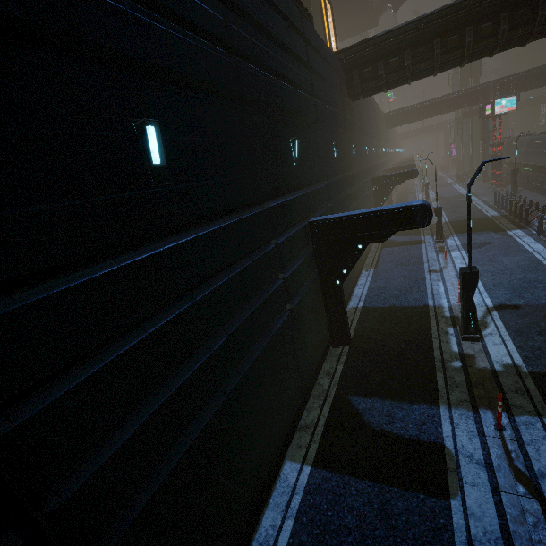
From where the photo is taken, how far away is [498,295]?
11787 millimetres

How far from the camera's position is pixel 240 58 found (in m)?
6.67

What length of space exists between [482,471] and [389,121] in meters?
45.7

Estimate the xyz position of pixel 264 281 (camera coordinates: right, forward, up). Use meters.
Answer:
(-0.19, 6.64, -0.20)

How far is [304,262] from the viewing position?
356 inches

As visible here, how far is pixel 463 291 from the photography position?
9.07 metres

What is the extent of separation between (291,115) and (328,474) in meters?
10.0

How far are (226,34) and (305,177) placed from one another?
5083 millimetres

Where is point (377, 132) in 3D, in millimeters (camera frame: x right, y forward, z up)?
(11491, 31659, 15372)

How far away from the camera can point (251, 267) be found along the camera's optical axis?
619 centimetres

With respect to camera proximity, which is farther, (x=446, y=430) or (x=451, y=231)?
(x=451, y=231)

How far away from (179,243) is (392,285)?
1318 centimetres

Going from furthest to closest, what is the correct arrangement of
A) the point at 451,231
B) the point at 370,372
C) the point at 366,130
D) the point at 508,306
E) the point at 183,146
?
the point at 366,130 → the point at 451,231 → the point at 508,306 → the point at 370,372 → the point at 183,146

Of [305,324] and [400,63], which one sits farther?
[400,63]

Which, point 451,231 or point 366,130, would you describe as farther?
point 366,130

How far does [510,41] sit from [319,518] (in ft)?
68.5

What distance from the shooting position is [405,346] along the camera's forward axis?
10.0 metres

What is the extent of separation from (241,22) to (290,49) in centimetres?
339

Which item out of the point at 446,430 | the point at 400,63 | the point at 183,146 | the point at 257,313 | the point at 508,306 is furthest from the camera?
the point at 400,63

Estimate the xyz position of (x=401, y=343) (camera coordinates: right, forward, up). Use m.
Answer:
(4.65, 10.27, -2.54)

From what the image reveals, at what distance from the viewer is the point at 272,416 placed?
695cm

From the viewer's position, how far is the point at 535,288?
11.7 m

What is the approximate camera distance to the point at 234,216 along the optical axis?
19.3 feet
